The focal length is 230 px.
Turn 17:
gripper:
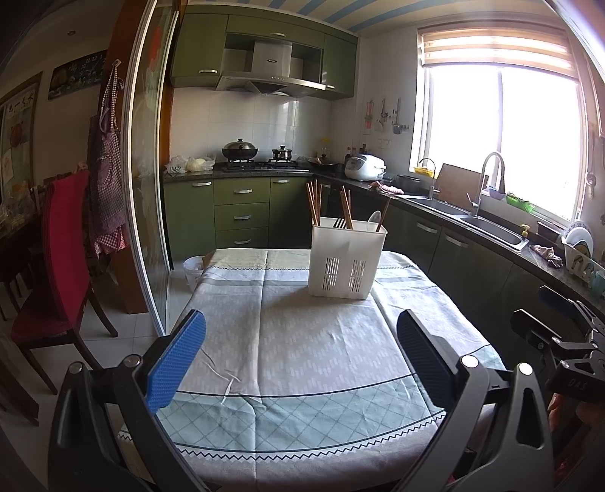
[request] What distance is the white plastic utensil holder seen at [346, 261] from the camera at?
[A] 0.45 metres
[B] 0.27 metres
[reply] [A] 0.45 metres
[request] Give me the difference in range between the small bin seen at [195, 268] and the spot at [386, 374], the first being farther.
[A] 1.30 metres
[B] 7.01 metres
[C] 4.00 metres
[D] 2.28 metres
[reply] [A] 1.30 metres
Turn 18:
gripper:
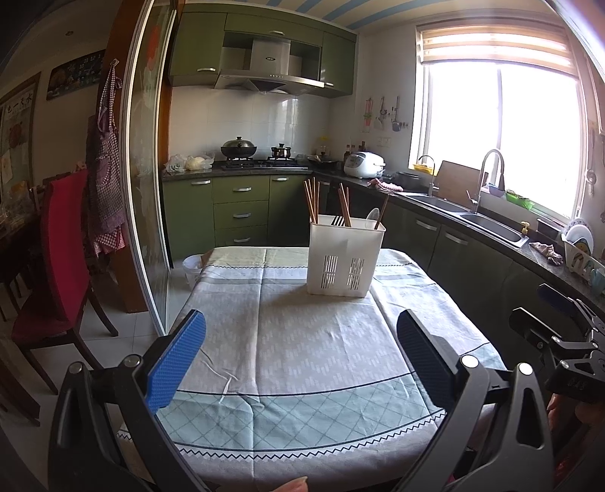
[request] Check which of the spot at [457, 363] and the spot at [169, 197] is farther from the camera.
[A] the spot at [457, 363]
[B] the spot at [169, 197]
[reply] [B] the spot at [169, 197]
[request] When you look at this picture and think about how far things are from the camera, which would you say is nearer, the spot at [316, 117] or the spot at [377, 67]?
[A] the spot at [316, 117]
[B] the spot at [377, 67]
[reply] [B] the spot at [377, 67]
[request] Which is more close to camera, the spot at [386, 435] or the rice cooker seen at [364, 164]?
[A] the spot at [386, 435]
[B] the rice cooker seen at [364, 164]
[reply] [A] the spot at [386, 435]
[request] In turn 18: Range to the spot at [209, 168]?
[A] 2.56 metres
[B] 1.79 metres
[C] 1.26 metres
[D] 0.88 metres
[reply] [B] 1.79 metres
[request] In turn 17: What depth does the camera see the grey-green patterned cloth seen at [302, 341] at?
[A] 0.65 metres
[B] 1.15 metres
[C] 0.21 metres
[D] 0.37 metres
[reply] [D] 0.37 metres
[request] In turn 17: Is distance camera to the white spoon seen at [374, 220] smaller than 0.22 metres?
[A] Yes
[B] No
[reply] [B] No
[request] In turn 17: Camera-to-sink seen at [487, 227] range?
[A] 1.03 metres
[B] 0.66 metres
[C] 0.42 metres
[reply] [A] 1.03 metres
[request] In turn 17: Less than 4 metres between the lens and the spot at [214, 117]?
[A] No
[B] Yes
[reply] [B] Yes
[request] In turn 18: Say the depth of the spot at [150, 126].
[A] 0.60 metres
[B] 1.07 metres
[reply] [B] 1.07 metres
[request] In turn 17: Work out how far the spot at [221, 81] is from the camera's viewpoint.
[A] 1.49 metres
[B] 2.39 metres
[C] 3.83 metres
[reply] [A] 1.49 metres
